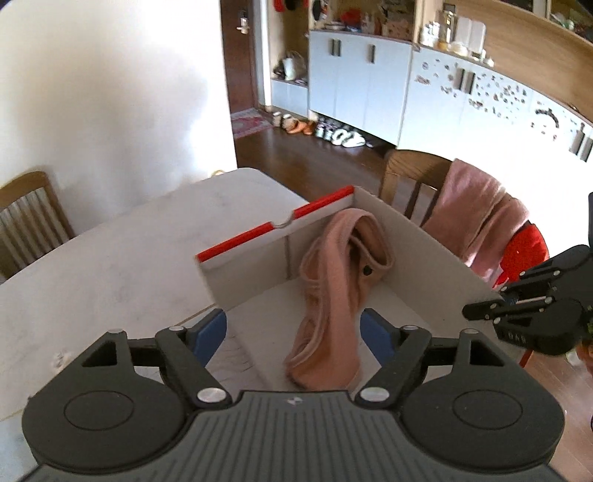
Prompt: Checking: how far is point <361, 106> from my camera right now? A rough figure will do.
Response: Roughly 1937mm.

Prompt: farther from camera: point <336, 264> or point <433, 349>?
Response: Point <336, 264>, it's more distant.

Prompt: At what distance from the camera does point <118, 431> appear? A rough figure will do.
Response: About 40mm.

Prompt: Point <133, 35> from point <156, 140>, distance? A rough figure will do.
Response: Roughly 487mm in a straight line.

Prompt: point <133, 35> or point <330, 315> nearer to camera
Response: Point <330, 315>, by the look of it.

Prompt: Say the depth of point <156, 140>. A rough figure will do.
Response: The camera is 1031mm from point <156, 140>.

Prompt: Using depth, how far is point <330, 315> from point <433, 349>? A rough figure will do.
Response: It's about 175mm.

